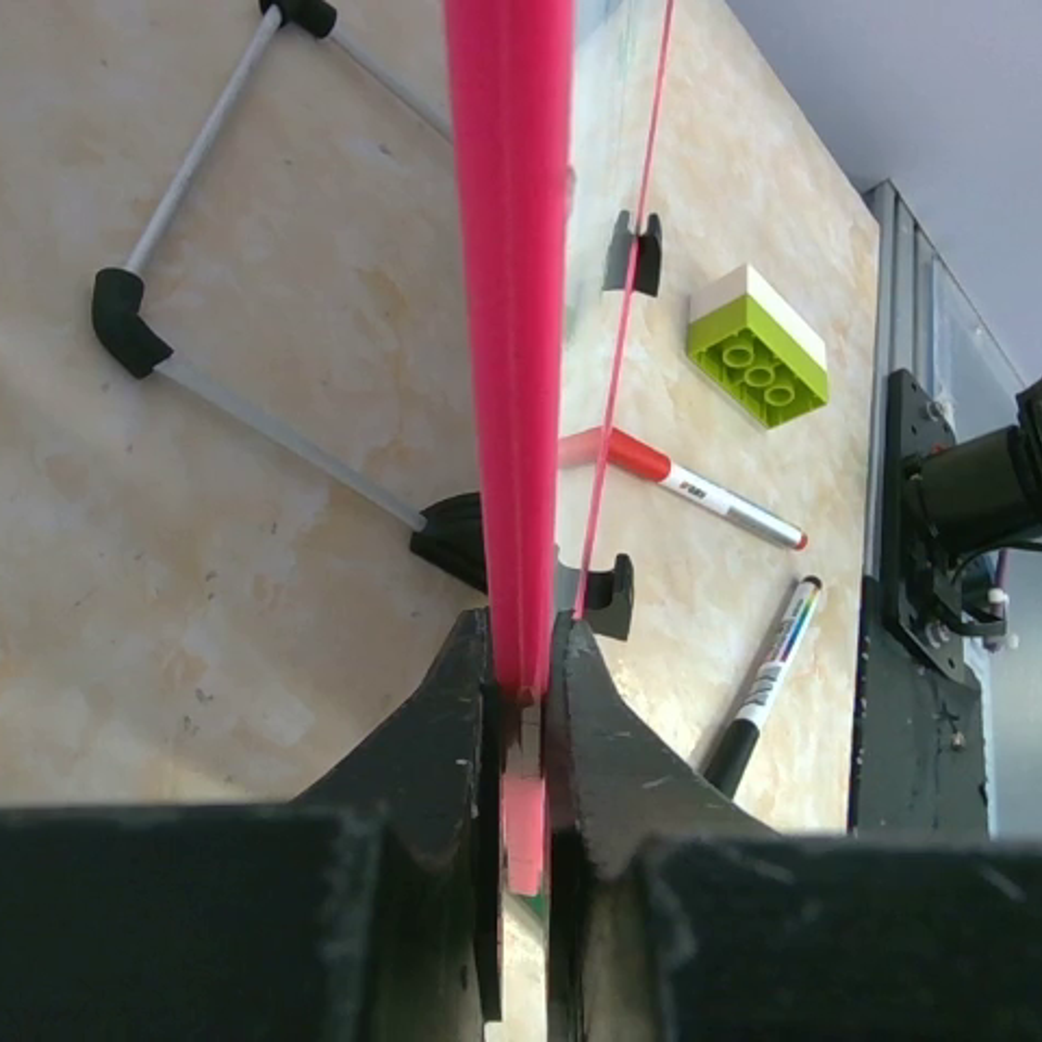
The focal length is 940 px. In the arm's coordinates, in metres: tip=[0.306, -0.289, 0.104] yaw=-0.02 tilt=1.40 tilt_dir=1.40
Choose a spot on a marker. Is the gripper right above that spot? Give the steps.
Marker: pixel (732, 750)
Where the gripper would land: (247, 747)
Offset right in the picture ≈ 0.181 m
Offset up in the picture ≈ 0.030 m
Picture right, in the arm's axes = (cos(yaw), sin(yaw)) = (cos(-0.02), sin(-0.02)) = (1.000, -0.020)
Picture up, in the arm's axes = (-sin(yaw), cos(yaw)) = (0.020, 1.000)
Move = offset right · picture right + offset up · picture up = 0.181 · (1.000, -0.020) + 0.030 · (0.020, 1.000) = (0.182, 0.026) m
Target = tip + move = (0.306, -0.289) + (0.182, 0.026) = (0.488, -0.263) m
Distance to move = √(0.182² + 0.026²) = 0.184 m
Lined up (within 0.02 m)? 0.184 ≥ 0.02, so no
